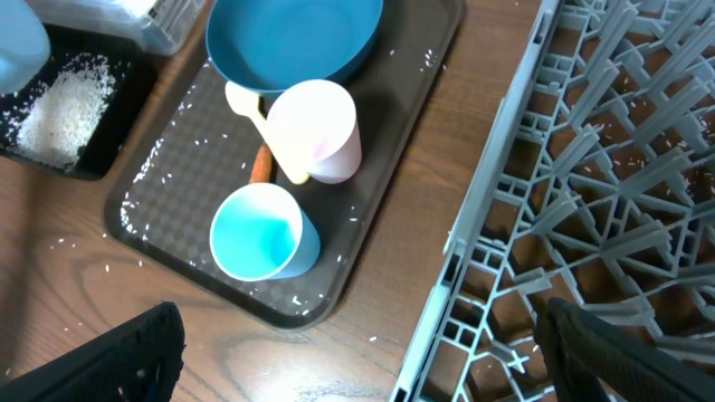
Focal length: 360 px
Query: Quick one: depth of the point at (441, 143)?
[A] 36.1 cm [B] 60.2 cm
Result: [A] 36.1 cm
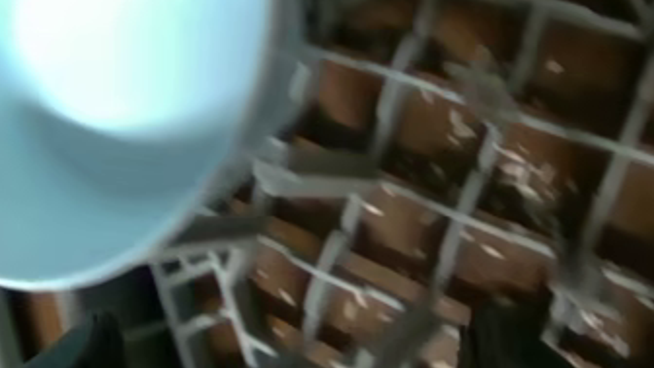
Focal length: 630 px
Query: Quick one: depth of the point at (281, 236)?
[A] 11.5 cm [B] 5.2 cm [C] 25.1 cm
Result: [C] 25.1 cm
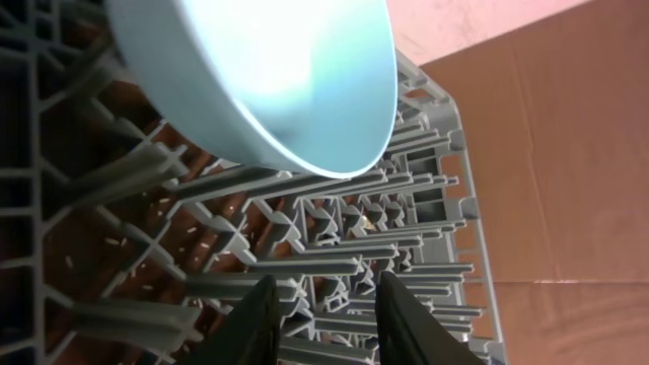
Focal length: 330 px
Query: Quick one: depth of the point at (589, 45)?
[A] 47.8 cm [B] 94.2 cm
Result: [A] 47.8 cm
